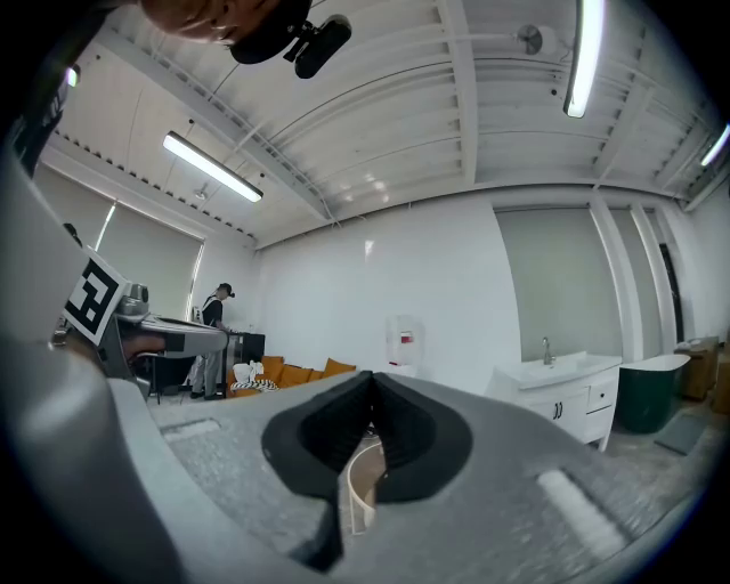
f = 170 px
what is distance between the spot at pixel (x=305, y=364) and the spot at pixel (x=322, y=145)
[A] 260 cm
[B] 131 cm
[A] 260 cm
What's the camera depth reading for the spot at pixel (x=240, y=172)?
[A] 157 cm
[B] 105 cm
[A] 157 cm
Looking at this photo, what's the depth of the spot at pixel (x=327, y=325)?
[A] 986 cm
[B] 458 cm
[C] 212 cm
[D] 2126 cm
[C] 212 cm
From the viewpoint of this shot, is the spot at pixel (x=368, y=155) under 290 cm away?
[A] Yes
[B] No
[A] Yes
